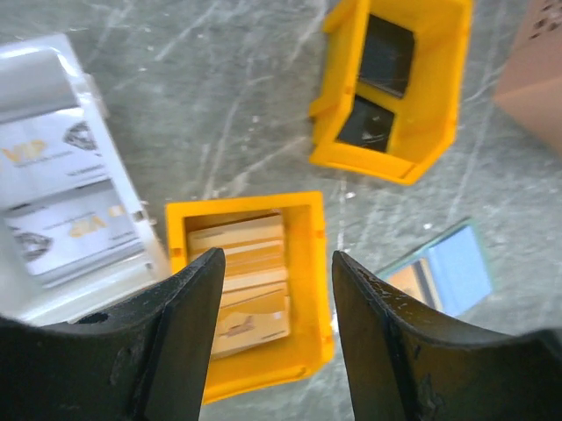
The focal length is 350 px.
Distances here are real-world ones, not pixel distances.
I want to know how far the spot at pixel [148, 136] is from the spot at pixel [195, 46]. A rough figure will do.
0.09m.
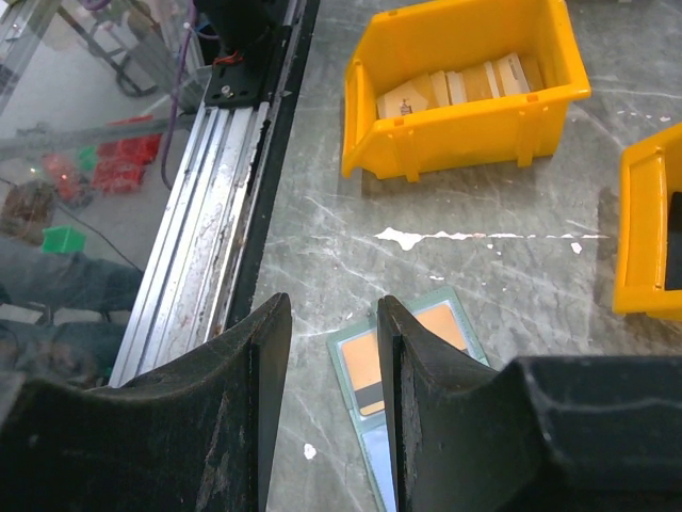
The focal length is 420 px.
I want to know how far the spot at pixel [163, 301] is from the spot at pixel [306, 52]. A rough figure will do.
0.31m.
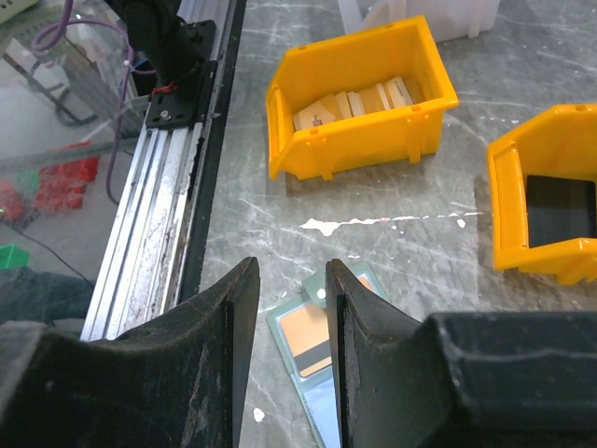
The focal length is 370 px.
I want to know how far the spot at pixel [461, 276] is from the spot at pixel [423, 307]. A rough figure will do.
0.04m.
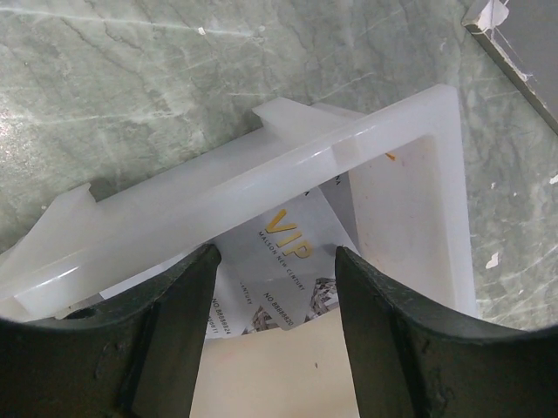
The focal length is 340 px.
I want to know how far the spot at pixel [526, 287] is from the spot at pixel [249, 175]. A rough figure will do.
0.29m.
